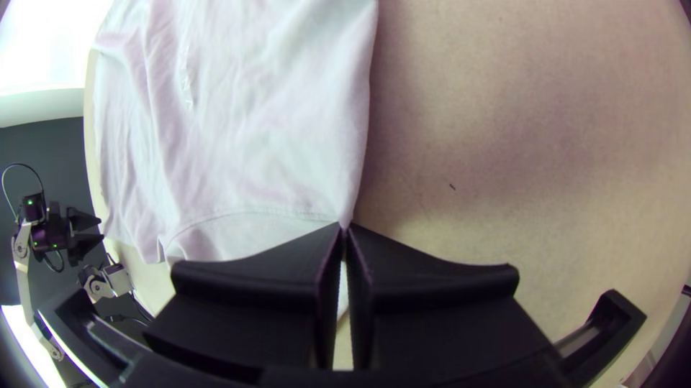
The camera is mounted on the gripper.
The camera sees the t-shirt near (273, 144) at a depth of 12.6cm.
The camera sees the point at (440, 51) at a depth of 9.5cm.
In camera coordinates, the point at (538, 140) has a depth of 8.4cm.
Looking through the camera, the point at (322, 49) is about 11.5cm away.
